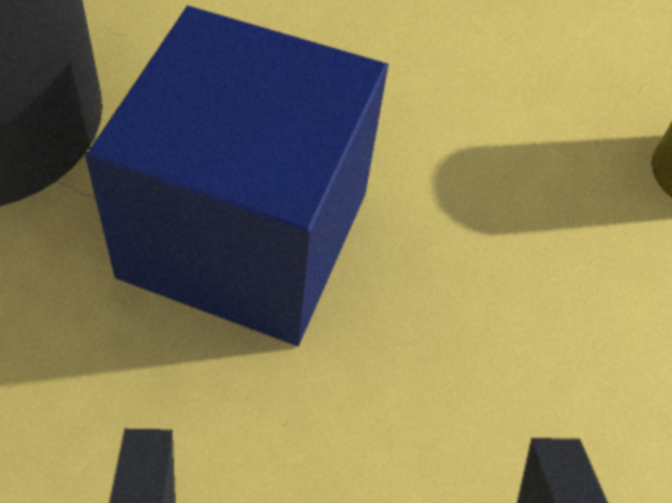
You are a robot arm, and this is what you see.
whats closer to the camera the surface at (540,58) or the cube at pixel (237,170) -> cube at pixel (237,170)
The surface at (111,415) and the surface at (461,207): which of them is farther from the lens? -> surface at (461,207)
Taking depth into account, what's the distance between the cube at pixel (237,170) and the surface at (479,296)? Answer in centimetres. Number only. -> 9.5
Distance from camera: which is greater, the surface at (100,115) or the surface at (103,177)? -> surface at (100,115)
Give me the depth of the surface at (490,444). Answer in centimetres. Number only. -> 25.3
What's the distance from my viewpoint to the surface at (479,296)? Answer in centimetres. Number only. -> 27.9
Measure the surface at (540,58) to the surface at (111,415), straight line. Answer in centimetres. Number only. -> 20.3
